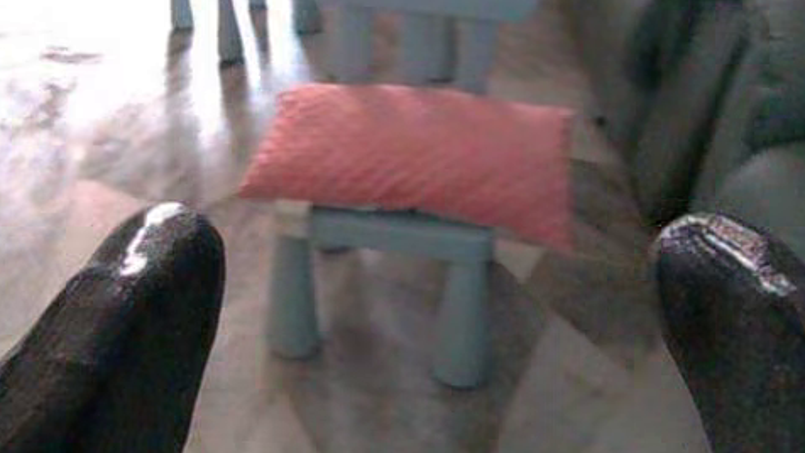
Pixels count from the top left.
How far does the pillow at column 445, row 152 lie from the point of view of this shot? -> 85.4cm
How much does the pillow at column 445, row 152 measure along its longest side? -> 38.3cm
